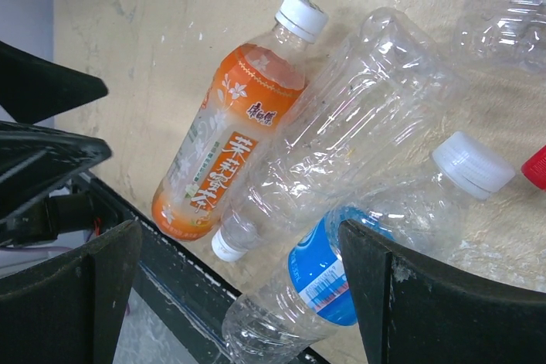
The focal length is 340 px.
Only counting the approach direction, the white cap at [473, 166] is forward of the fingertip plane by 0.016 meters.
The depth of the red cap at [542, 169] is 0.128 meters.
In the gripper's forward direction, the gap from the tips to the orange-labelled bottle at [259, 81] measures 0.104 meters.
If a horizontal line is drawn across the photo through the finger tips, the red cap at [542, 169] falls above it.
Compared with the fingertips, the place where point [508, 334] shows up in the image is lower.
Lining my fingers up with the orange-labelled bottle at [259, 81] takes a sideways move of 0.013 meters to the right.
